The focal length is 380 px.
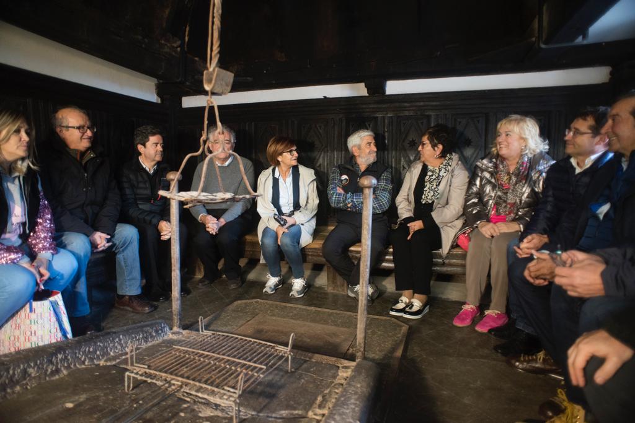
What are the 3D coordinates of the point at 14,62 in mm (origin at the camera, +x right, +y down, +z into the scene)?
(-2592, -1274, 3252)

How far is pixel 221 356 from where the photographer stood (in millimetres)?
2127

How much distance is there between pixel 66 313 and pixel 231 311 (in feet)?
4.19

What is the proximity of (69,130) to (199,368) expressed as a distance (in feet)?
7.86

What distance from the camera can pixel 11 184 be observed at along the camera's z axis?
8.30 feet

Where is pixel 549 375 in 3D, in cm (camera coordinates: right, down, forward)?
(145, 103, 238)

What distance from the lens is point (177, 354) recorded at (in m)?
2.21

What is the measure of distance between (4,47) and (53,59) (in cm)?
43

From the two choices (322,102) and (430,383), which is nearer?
(430,383)

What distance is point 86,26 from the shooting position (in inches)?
125

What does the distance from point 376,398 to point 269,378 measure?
594 millimetres

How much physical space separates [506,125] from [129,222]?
359cm

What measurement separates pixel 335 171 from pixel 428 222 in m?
1.10

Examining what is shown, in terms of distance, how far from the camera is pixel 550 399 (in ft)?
6.61

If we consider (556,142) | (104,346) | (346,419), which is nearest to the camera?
(346,419)

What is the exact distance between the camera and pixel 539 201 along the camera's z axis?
2953 mm

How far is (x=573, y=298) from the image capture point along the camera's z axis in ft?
6.36

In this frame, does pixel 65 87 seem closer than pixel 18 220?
No

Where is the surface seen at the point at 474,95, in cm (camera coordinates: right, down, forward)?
(167, -124, 406)

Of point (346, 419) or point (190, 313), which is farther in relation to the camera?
point (190, 313)

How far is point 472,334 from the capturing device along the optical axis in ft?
9.70

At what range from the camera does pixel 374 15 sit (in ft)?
13.6

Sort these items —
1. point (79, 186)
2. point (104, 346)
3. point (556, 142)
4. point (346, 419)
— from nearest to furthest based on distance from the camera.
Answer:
point (346, 419)
point (104, 346)
point (79, 186)
point (556, 142)
